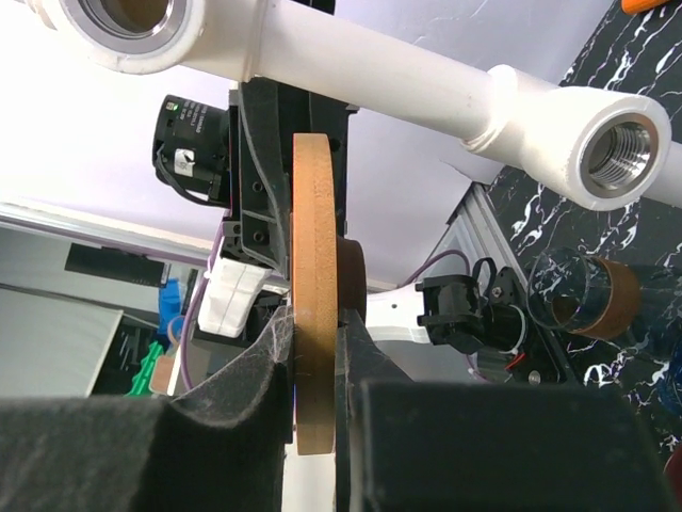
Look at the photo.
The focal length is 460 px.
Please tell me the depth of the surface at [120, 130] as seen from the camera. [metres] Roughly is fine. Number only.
0.71
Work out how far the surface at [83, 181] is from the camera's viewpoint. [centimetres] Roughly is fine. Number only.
77
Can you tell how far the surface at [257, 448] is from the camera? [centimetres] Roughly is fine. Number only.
6
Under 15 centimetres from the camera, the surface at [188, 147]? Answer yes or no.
no
